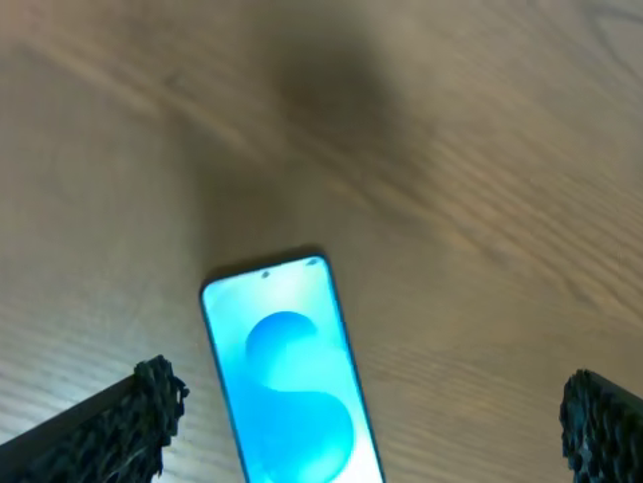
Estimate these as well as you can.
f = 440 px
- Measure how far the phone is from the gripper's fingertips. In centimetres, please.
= 16.3
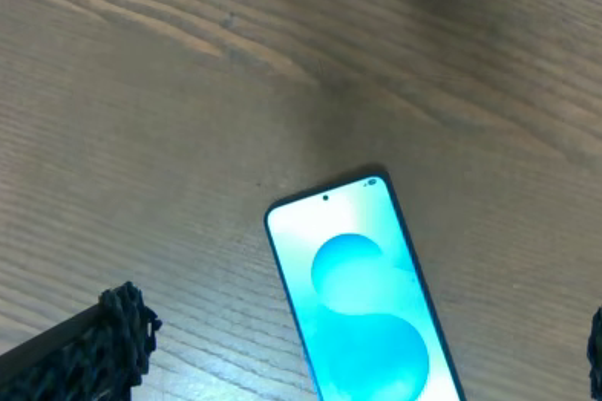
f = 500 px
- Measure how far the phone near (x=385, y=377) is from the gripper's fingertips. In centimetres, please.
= 20.0
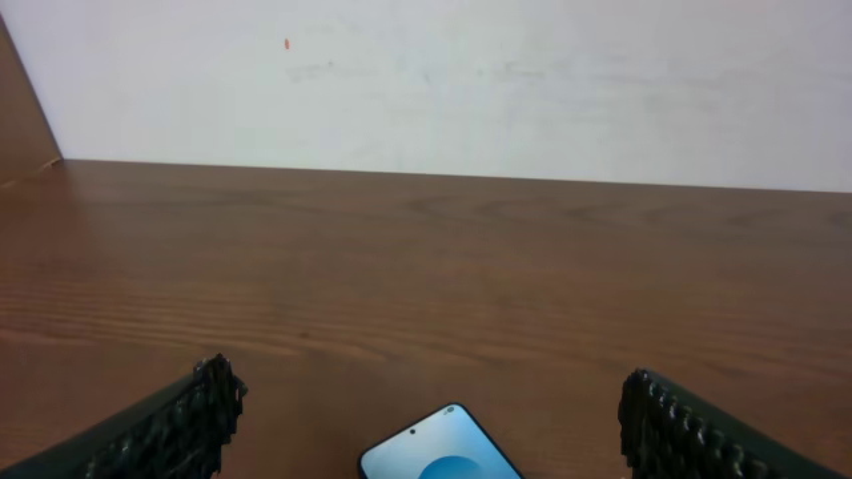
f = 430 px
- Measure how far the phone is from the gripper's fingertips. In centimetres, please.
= 18.0
